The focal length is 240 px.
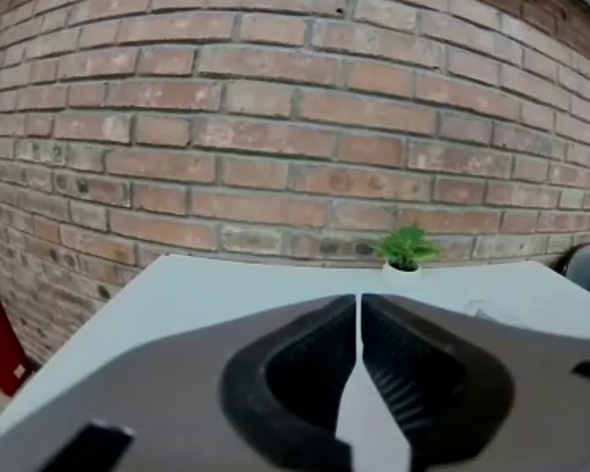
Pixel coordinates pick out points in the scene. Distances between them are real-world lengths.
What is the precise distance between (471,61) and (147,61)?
56.7 cm

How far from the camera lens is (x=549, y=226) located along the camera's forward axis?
365 mm

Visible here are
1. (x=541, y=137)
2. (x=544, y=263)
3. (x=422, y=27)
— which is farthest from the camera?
(x=544, y=263)

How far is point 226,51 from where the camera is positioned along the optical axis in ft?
1.014

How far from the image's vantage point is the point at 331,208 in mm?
387

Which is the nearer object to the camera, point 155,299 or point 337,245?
point 155,299

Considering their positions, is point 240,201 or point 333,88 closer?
point 333,88

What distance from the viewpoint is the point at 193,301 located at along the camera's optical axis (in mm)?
332

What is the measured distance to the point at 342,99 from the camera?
320 mm

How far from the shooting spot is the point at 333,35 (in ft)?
0.928

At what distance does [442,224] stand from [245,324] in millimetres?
408

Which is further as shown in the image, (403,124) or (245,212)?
(245,212)

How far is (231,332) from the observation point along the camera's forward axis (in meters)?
0.085

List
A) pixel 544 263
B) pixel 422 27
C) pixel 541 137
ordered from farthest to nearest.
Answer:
1. pixel 544 263
2. pixel 541 137
3. pixel 422 27

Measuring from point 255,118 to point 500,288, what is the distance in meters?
0.509

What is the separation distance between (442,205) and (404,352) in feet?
1.224

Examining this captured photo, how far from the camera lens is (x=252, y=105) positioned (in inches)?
13.30

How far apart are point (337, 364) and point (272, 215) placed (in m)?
0.317

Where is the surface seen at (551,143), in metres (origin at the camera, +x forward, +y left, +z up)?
(0.295, -0.527, 0.167)

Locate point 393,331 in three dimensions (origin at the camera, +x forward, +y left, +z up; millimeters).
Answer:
(88, -36, -38)

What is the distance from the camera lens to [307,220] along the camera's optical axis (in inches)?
15.66

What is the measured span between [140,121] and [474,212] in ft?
2.041

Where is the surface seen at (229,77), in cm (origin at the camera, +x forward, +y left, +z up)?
(32.4, 11.3, 23.7)
